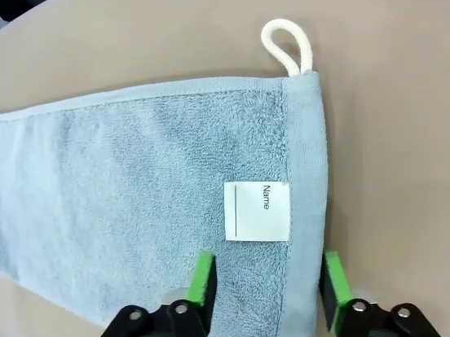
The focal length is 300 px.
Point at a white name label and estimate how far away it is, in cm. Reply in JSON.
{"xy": [256, 205], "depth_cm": 15.3}
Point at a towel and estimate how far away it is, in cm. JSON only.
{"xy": [112, 177], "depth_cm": 17.7}
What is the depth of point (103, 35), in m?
0.167
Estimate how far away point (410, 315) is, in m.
0.088
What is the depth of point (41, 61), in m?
0.187
